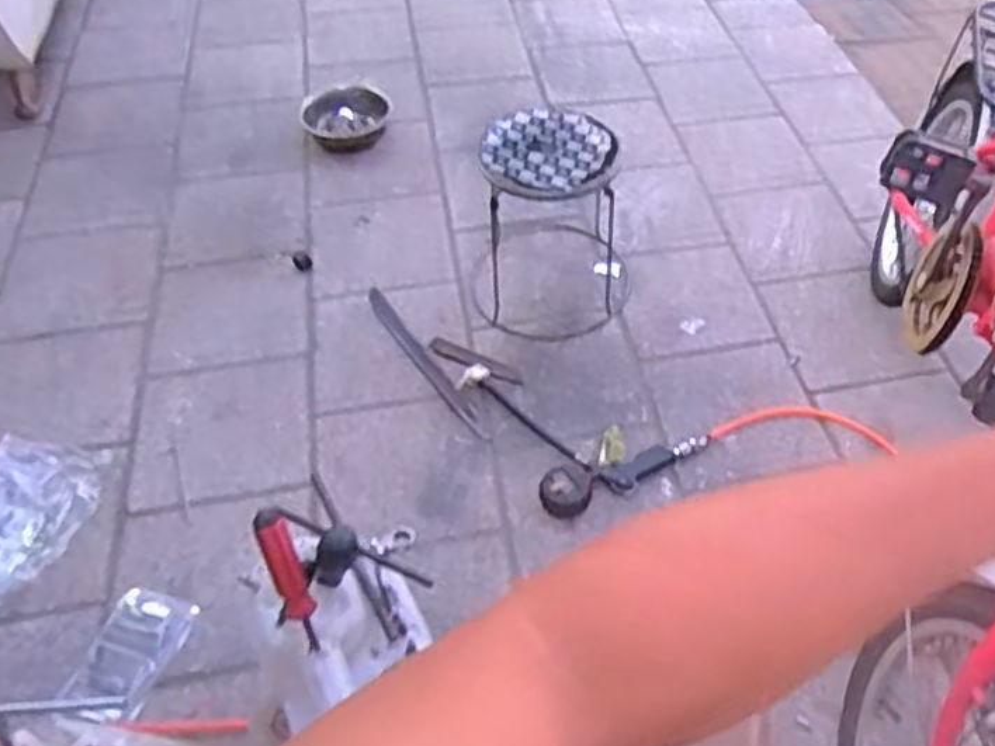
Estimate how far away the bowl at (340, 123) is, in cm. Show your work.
Edge pixels: (299, 117), (390, 117)
True size across the line of sight ≈ 18.6 cm
Size in pixels = 390 − 299 = 91 px
Focal length ≈ 880 px
Distance = focal length × true size ÷ size in pixels = 880 × 18.6 ÷ 91 = 179.9 cm
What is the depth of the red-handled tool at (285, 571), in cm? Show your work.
Edge pixels: (267, 509), (311, 651)
True size across the line of sight ≈ 12.2 cm
Size in pixels = √((311 − 267)² + (651 − 509)²) = 149 px
Distance = focal length × true size ÷ size in pixels = 880 × 12.2 ÷ 149 = 72.1 cm
